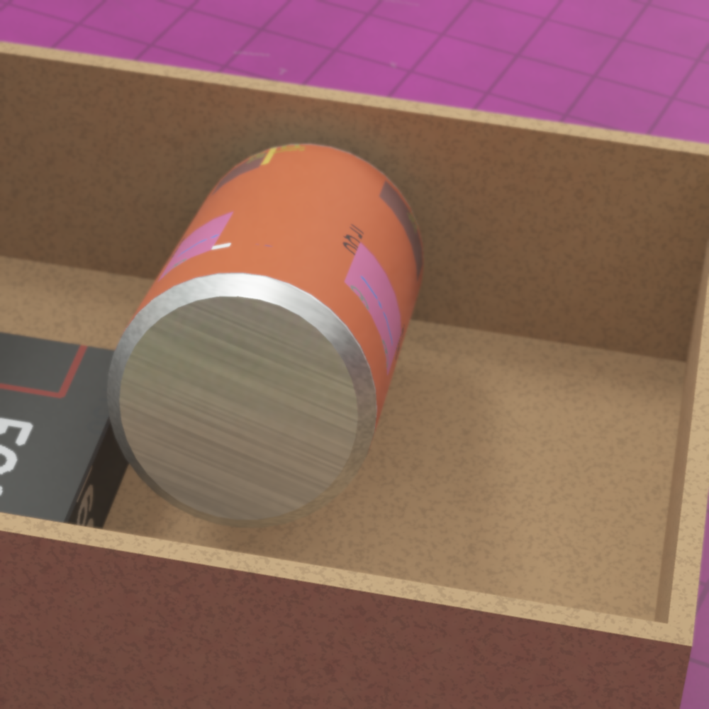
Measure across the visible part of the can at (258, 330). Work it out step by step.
True size ~ 6.6 cm
Endpoints: (146, 295), (392, 372)
Size in pixels = sqrt((392 - 146)**2 + (372 - 295)**2) = 258 px
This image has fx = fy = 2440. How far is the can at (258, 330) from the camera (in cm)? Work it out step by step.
Depth = focal length * true size / size in pixels = 2440 * 6.6 / 258 = 62.4 cm
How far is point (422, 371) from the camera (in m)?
0.71
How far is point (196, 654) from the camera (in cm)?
55.0
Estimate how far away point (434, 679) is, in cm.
54.1
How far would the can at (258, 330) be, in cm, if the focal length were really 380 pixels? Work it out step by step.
Depth = focal length * true size / size in pixels = 380 * 6.6 / 258 = 9.7 cm
